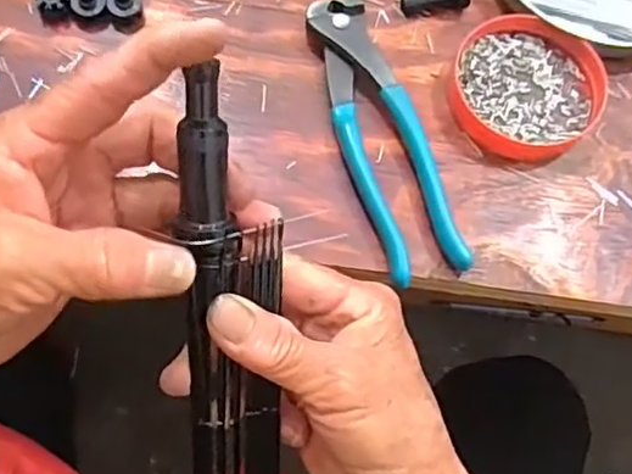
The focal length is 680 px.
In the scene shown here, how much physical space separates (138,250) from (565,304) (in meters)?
0.222

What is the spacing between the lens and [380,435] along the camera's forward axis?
252 mm

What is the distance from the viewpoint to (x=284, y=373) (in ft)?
0.828

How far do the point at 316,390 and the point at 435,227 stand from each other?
0.128m

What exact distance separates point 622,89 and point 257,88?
8.03 inches

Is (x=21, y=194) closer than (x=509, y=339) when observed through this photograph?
Yes

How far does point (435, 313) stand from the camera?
1.142 m

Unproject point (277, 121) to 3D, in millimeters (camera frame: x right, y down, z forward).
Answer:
(-21, -62, 368)

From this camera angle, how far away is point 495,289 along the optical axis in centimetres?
34.5

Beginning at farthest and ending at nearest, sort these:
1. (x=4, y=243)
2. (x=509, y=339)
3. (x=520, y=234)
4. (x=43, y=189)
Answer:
(x=509, y=339) > (x=520, y=234) > (x=43, y=189) > (x=4, y=243)

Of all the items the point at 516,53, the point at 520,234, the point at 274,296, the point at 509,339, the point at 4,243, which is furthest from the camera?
the point at 509,339

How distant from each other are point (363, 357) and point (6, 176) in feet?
0.468

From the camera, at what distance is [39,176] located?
228mm

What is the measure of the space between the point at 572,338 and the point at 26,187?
106.5cm

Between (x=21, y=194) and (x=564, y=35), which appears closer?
(x=21, y=194)

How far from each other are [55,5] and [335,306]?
0.767ft

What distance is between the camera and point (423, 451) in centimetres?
26.0

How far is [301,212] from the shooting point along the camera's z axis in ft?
1.130

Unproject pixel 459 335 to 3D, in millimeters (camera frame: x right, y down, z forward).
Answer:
(239, 165, 1140)

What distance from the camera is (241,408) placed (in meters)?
0.279

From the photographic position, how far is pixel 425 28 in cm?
39.8

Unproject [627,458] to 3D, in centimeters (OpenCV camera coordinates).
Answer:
(49.0, 35.0, 107.9)

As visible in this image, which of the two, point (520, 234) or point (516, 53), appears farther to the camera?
point (516, 53)
